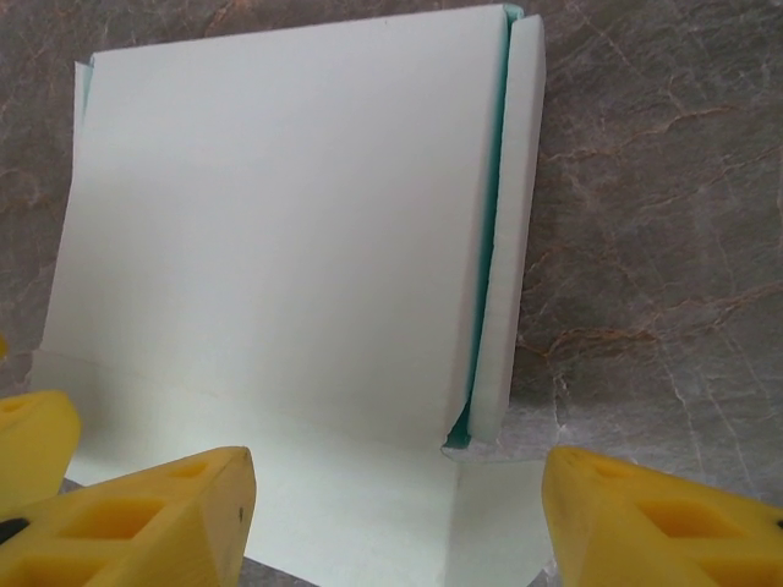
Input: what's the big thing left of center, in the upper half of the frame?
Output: a white cardboard box or folded carton
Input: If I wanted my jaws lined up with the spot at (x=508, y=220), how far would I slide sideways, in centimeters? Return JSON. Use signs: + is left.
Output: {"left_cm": -2.5}
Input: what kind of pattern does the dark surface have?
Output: It has a marble-like pattern with thin brownish and pale veins.
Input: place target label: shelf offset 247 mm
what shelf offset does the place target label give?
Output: 247 mm
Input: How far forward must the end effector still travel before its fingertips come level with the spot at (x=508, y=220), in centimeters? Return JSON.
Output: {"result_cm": 3.5}
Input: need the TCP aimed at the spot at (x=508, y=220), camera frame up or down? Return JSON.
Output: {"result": "up"}
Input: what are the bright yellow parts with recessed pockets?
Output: They look like the gripper's own fingers.
